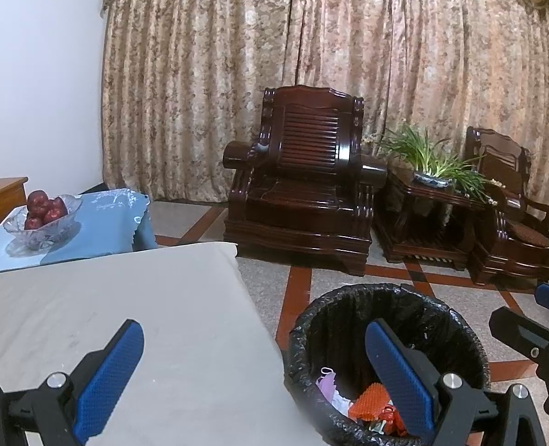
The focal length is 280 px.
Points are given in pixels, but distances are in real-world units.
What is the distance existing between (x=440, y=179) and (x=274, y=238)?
1.09m

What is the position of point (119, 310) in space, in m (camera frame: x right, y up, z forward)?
(-0.278, -0.154, 0.430)

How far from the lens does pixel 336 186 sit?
1.81 metres

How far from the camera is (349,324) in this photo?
1.612 feet

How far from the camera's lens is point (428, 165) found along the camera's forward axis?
61.15 inches

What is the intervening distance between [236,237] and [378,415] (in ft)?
4.00

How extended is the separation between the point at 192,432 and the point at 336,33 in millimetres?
2308

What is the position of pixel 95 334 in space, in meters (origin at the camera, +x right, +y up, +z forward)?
(-0.296, -0.180, 0.368)

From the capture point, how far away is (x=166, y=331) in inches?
15.88

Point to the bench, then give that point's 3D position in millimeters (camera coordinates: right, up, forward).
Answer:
(116, 313), at (-279, -157, 422)

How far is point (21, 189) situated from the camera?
1059 mm

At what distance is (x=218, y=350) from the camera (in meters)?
0.38

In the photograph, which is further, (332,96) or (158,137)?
(158,137)

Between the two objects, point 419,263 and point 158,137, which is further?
point 158,137

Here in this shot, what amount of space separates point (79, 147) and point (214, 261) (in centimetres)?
216.5

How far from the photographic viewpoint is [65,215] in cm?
64.2

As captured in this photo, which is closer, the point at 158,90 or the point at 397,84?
the point at 397,84

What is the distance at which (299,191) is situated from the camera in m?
1.65
